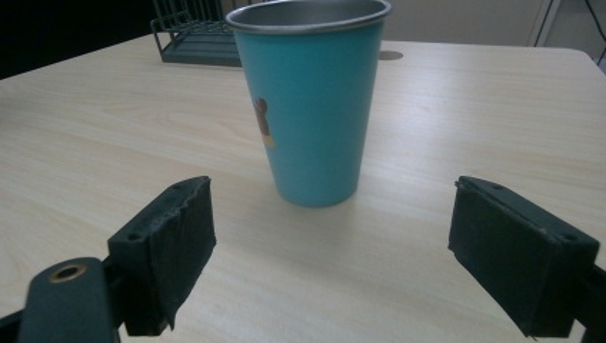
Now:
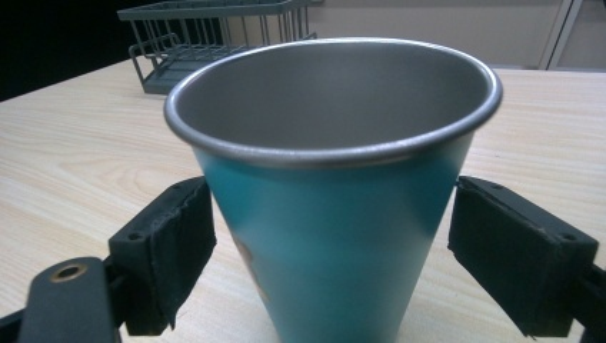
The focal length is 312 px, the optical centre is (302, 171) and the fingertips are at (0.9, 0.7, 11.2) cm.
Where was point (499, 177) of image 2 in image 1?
[447, 115]
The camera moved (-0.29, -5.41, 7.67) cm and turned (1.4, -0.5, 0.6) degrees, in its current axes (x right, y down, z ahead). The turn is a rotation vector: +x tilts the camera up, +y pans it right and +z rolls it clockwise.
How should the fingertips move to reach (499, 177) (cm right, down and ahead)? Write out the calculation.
Same point in image 1: (447, 115)
Lens distortion: small
Corrected for the turn = (447, 115) rotated by (-1.4, 0.5, -0.6) degrees = (449, 121)
Parallax in y = 121 − 177 = -56 px
Pixels from centre = 121 − 171 = -50 px
Depth = (focal length × move down − pixels from centre × move ahead) ÷ parallax = (312 × (-5.41) − (-50) × 7.67) ÷ (-56) = (-1687.92 − (-383.5)) ÷ (-56) = -1304.42 ÷ (-56) = 23.3 cm
Right of the camera = (x − centre x) × depth ÷ focal length = (499 − 302) × 23.3 ÷ 312 = 14.7 cm
Down from the camera = (y − centre y) × depth ÷ focal length = (177 − 171) × 23.3 ÷ 312 = 0.4 cm
Offset = (right, down, depth) − fingertips = (14.7, 0.4, 23.3) − (0.9, 0.7, 11.2) = (13.8, -0.3, 12.1) cm
If I closed now, would that point be between the fingertips? no
